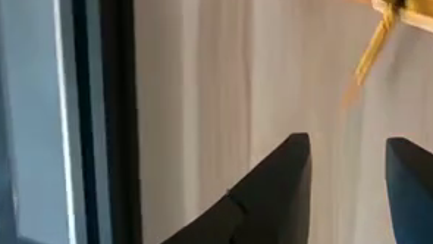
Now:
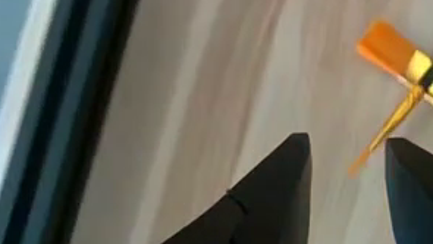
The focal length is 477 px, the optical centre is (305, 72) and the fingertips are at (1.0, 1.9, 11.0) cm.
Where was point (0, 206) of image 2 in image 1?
[76, 197]
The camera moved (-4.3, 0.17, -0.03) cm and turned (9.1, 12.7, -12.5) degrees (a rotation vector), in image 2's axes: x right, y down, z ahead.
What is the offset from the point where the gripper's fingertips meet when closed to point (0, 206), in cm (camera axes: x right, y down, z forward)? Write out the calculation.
In image 1: (76, 197)
Lens distortion: small
Corrected for the turn = (76, 197) rotated by (-9.1, -12.7, 12.5) degrees = (-127, 231)
Shift in x = -127 - 0 = -127 px
Pixels from centre = -127 - 305 = -432 px
Depth = (focal length * move right - pixels from centre * move ahead) / shift = (477 * (-4.3) - (-432) * (-0.03)) / (-127) = (-2051.1 - 12.96) / (-127) = -2064.06 / (-127) = 16.3 cm
Right of the camera: about -10.6 cm
Down from the camera: about 4.6 cm
Offset = (right, down, depth) - fingertips = (-10.6, 4.6, 16.3) - (1.0, 1.9, 11.0) = (-11.6, 2.7, 5.3) cm
Would closing now pinch that exact spot? no
